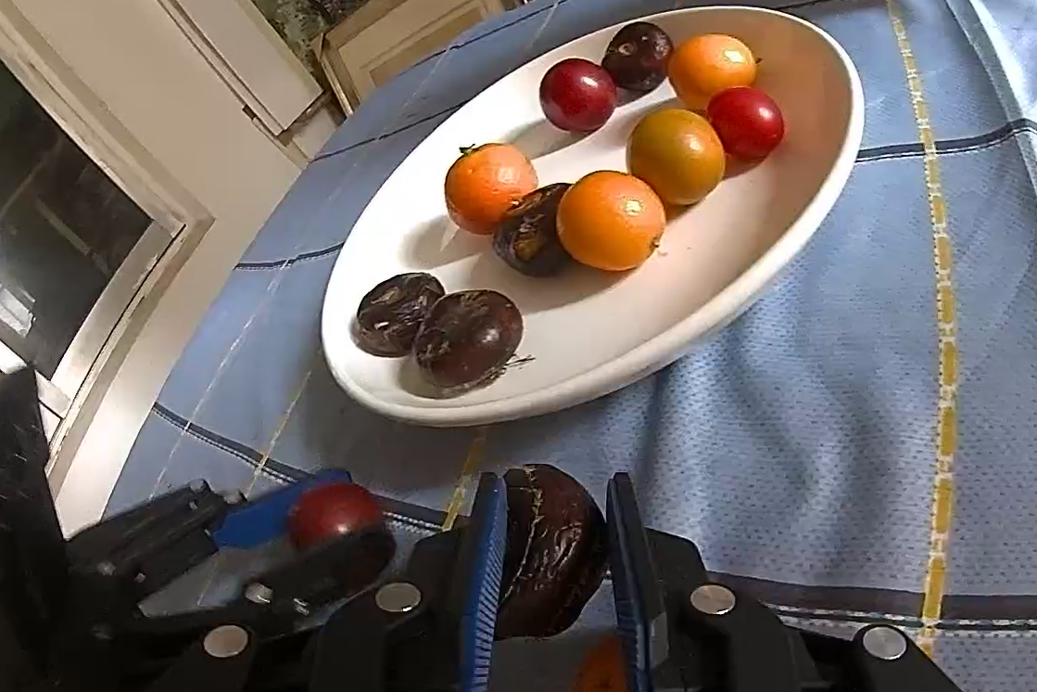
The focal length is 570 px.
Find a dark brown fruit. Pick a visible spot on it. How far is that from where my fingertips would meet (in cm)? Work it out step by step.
Where the fingertips would meet: pixel (562, 504), depth ≈ 12.9 cm
Dark brown fruit: pixel (396, 306), depth ≈ 23.2 cm
Ahead = object depth - fingertip depth = 23.2 - 12.9 = 10.3 cm
Right of the fingertips ≈ -6.8 cm
Down from the fingertips ≈ -5.3 cm
Straight-line distance = sqrt(ahead^2 + right^2 + down^2) = sqrt(10.3^2 + (-6.8)^2 + (-5.3)^2) = 13.4 cm
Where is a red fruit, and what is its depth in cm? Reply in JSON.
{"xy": [746, 118], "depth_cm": 19.4}
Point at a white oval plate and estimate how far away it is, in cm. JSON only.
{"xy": [597, 331], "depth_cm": 19.8}
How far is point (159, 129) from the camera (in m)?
1.07
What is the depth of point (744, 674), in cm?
6.3
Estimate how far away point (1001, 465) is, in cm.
10.8
